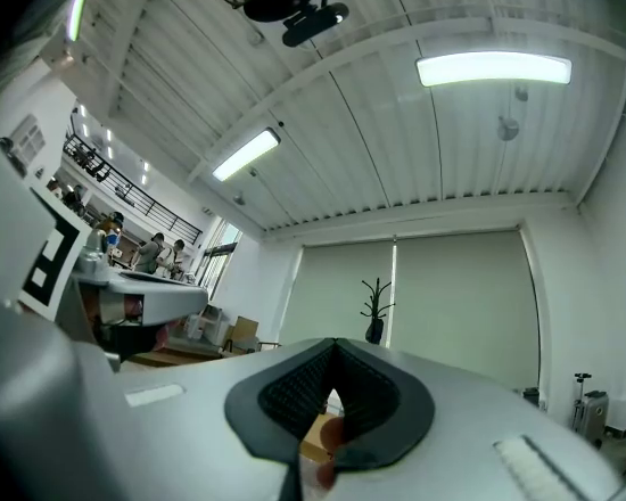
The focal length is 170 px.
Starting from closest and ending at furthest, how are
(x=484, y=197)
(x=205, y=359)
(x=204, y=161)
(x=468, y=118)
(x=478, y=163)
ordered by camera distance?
1. (x=468, y=118)
2. (x=478, y=163)
3. (x=484, y=197)
4. (x=204, y=161)
5. (x=205, y=359)

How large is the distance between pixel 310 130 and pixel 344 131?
0.345 metres

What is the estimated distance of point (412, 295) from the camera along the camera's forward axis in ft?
5.825

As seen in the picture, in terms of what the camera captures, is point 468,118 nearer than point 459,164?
Yes

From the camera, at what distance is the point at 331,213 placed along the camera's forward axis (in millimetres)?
2686

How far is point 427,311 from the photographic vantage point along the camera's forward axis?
1.588 m

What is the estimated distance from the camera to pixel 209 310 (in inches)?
128.83

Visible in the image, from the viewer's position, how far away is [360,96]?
43.74 inches

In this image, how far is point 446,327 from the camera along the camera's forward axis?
138.6cm

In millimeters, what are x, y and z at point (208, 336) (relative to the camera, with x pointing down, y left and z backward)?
(1683, 2115, -3006)

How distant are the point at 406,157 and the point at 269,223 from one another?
276.0cm

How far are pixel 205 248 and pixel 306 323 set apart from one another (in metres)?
6.703

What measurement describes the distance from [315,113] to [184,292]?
179.7 centimetres

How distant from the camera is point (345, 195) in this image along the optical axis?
88.26 inches

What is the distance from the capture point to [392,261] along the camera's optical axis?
2.130m

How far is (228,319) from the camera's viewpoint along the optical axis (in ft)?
10.911

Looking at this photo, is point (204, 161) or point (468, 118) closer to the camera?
point (468, 118)

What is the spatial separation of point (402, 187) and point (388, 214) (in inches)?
17.32

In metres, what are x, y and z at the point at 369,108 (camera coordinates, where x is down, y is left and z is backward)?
(-1.235, -0.450, -1.186)

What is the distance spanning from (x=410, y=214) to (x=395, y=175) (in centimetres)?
56.6

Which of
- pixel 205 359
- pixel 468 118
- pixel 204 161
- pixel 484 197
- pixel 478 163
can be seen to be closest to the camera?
pixel 468 118

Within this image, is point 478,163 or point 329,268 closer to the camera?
point 478,163

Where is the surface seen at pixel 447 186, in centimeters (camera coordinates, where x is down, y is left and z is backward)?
(-76.9, -154.7, -156.9)
